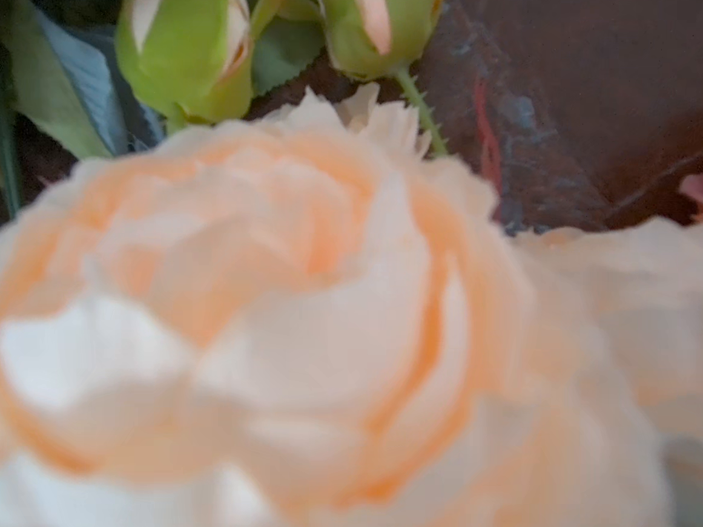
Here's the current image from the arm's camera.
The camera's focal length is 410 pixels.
### How far is the point at (x=404, y=80) from me, looking through this camera (metres)? No need to be exact. Format: JSON
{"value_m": 0.11}

### In this picture, how far from the camera is the point at (x=537, y=137) (metres)? No need to be exact. Format: JSON
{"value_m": 0.12}

### Depth estimate for the point at (x=416, y=37), please. Use metres. No need to be exact. Format: JSON
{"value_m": 0.10}

### What is the distance between the camera and the point at (x=577, y=108) (metres)? No need to be exact. Format: JSON
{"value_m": 0.12}

